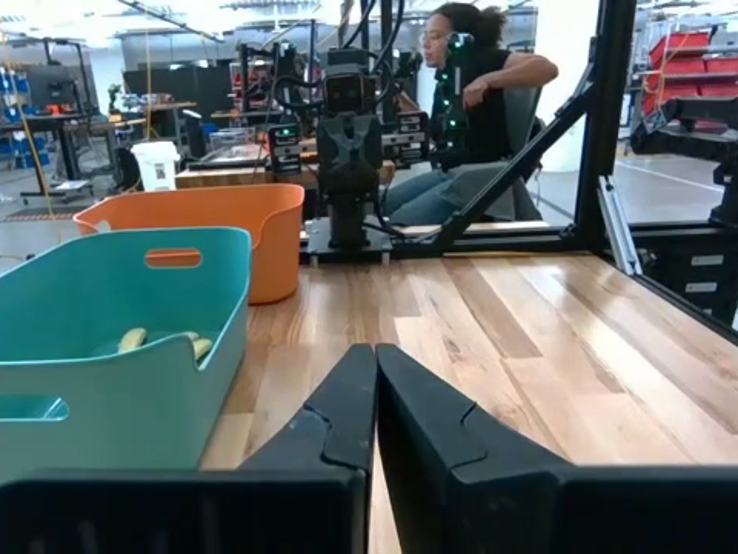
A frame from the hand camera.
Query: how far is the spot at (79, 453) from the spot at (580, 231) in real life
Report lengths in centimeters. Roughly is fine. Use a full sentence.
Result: The direct distance between the spot at (580, 231) and the spot at (79, 453) works out to 71 cm.
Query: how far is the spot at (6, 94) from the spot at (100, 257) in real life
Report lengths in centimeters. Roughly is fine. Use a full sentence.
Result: The direct distance between the spot at (100, 257) and the spot at (6, 94) works out to 556 cm.
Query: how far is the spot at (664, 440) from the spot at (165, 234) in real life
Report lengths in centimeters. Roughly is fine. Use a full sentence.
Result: The direct distance between the spot at (165, 234) and the spot at (664, 440) works out to 48 cm.
